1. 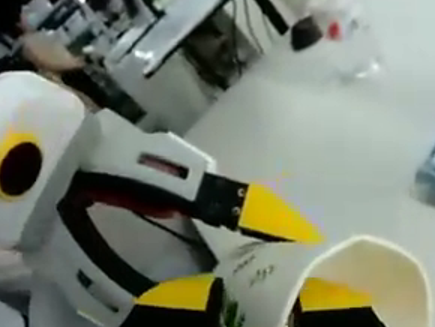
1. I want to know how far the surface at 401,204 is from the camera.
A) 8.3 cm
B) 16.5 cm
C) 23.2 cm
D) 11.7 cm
C
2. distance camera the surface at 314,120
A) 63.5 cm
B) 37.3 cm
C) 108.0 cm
B
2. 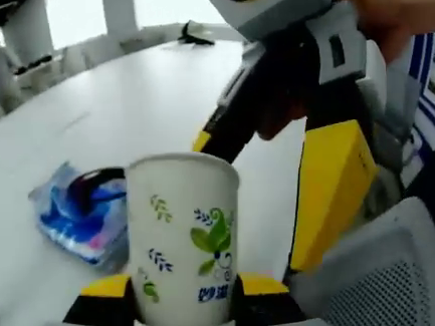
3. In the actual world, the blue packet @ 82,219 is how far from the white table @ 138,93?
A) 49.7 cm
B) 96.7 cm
A
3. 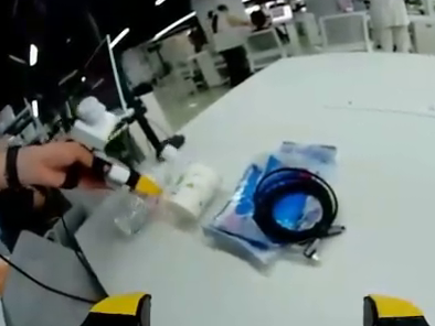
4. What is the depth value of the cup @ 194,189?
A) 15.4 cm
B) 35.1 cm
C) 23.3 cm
B
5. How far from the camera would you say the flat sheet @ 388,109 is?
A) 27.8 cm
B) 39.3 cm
B
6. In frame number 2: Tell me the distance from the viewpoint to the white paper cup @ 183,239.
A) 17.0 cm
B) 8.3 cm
B
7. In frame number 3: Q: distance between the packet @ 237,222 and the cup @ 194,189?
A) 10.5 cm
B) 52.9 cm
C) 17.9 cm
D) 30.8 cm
A
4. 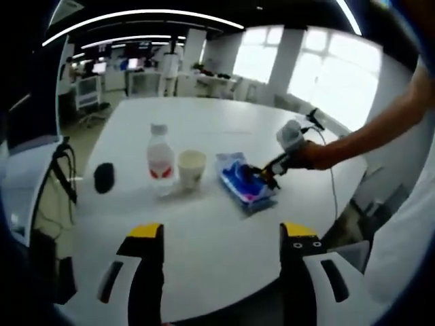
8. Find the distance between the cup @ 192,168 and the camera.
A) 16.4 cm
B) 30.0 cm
B
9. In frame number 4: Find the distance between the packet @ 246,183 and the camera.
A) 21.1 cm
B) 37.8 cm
B
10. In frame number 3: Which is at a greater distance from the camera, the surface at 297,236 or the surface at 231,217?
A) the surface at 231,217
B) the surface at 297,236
A
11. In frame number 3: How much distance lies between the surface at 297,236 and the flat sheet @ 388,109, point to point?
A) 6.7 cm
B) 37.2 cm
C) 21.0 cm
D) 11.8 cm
B
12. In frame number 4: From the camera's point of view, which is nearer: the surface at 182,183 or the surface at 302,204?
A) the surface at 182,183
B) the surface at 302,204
A
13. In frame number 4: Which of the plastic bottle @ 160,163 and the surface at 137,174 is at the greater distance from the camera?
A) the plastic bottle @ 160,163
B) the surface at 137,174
B
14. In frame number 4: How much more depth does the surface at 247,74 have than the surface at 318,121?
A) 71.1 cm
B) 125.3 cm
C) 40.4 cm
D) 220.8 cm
D
